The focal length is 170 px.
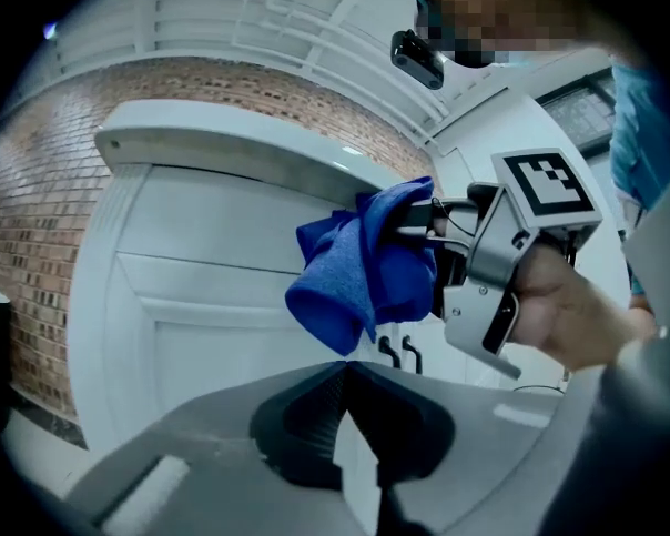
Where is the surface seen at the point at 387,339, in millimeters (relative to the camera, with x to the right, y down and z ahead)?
(63, 85, 185)

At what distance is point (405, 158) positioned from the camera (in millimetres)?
1318

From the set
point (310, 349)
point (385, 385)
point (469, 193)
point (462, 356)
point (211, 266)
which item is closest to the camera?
point (385, 385)

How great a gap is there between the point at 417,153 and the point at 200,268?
6.936 feet

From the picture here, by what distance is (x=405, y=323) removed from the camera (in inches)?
7.98

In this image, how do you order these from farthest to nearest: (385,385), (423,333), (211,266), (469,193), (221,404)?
(423,333) > (211,266) > (469,193) > (385,385) > (221,404)

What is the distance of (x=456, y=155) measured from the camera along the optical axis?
1.417 metres

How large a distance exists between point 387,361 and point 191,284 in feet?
0.703

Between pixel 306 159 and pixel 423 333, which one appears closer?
pixel 306 159

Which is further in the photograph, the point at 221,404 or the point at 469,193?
the point at 469,193

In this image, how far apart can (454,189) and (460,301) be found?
6.573 feet

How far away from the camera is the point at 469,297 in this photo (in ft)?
0.293

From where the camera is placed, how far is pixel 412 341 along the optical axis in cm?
20.3

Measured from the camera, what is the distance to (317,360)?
14.8 centimetres

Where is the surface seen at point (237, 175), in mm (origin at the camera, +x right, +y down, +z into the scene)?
(-96, -92, 142)

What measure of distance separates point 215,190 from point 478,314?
0.760 feet

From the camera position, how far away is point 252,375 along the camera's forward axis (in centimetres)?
11.8

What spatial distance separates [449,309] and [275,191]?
0.186m

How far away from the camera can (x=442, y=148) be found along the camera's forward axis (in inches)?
61.35

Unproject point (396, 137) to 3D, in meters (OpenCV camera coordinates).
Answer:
(0.594, -1.307, 1.367)

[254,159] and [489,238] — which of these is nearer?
[489,238]

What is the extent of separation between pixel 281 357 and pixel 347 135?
4.332ft

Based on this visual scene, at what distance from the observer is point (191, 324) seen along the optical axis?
105 mm
